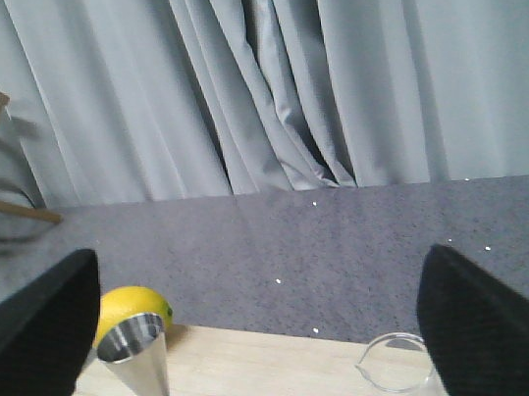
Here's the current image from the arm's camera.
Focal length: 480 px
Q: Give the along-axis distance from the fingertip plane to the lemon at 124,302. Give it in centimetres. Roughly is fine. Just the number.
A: 29
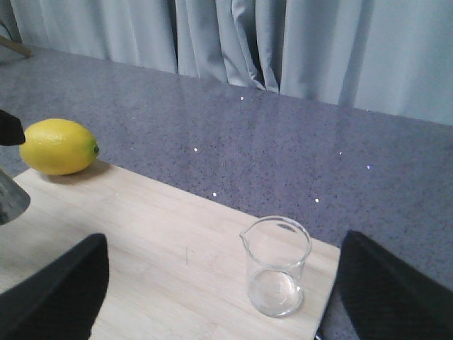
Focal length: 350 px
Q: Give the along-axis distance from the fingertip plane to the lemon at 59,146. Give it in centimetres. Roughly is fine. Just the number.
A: 27
